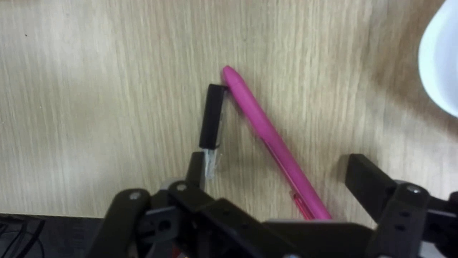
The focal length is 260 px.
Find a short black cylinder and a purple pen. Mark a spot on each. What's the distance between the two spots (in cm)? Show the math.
Short black cylinder: at (212, 116), depth ≈ 15.1 cm
Purple pen: at (270, 138), depth ≈ 15.2 cm
Gap in the image plane ≈ 3.6 cm
Depth gap = 15.2 - 15.1 = 0.1 cm
Straight-line distance = √(gap in the image plane² + depth gap²) = √(3.6² + 0.1²) = 3.6 cm
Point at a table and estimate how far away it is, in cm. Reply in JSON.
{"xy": [107, 143], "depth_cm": 18.4}
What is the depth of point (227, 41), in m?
0.158
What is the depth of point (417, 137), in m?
0.148
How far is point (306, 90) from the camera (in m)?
0.154
